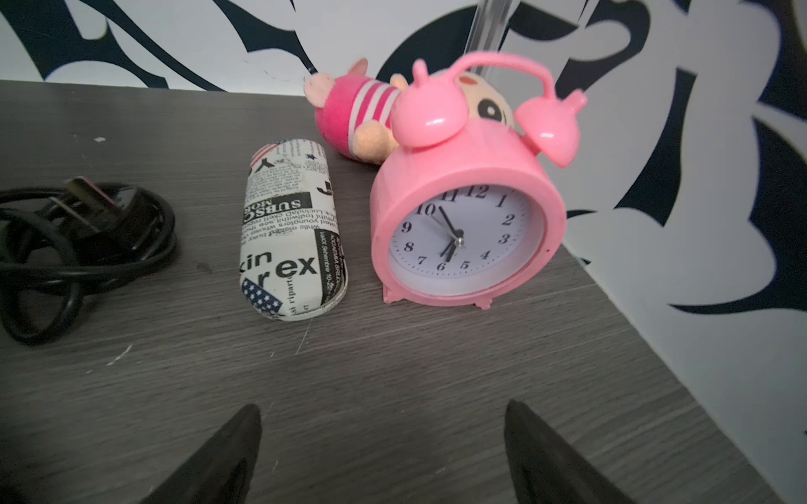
(1) If someone dragged the plush toy to the pink alarm clock, would that drag bring the object closer to the camera or farther from it?
Solution: Closer.
(2) Based on the image, should the gripper go right or left to line up with the pink alarm clock?
Solution: Right.
(3) Is the newsprint case at pixel column 290, row 231 to the left or right of the pink alarm clock in the image?
Solution: Left.
(4) In the image, should the pink alarm clock move up or down to reach the plush toy?
Solution: Up.
(5) In the image, should the plush toy move up or down to reach the newsprint case at pixel column 290, row 231?
Solution: Down.
(6) is the plush toy sitting to the right of the fingers?
Solution: No.
